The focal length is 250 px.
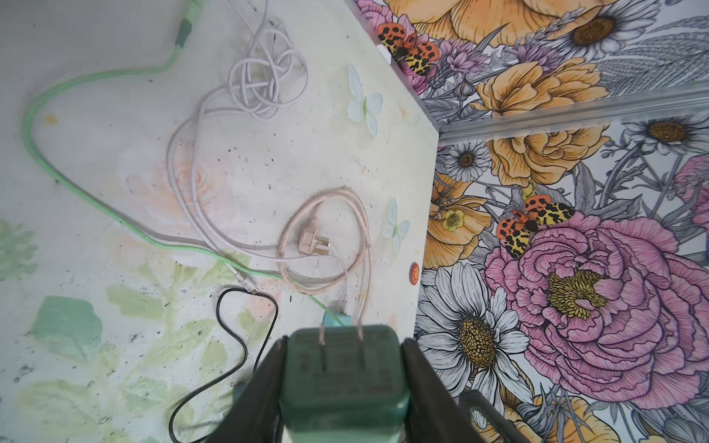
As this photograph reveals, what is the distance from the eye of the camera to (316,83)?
1.146ft

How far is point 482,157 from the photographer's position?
2.260 ft

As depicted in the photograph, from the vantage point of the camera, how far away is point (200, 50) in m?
0.237

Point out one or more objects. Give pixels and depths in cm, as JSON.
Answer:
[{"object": "prongs", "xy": [322, 340], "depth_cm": 8.8}]

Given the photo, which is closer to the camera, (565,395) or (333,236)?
(333,236)

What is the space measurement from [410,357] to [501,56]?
0.586 meters

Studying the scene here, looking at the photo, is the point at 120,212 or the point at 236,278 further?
the point at 236,278

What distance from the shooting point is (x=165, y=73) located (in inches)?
8.53

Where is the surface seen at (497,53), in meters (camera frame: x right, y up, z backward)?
(0.292, 0.286, -0.476)

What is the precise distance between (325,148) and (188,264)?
0.726 ft

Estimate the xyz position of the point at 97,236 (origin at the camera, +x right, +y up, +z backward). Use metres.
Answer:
(-0.188, -0.016, -0.189)

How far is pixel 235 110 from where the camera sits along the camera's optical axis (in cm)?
26.2

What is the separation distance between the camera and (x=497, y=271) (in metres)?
0.611

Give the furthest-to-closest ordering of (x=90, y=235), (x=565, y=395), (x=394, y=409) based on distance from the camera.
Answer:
1. (x=565, y=395)
2. (x=90, y=235)
3. (x=394, y=409)

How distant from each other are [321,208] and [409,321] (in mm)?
402

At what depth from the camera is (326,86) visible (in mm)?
363

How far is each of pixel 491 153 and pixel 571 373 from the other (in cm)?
49.0

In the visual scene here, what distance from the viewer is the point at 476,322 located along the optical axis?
2.019ft
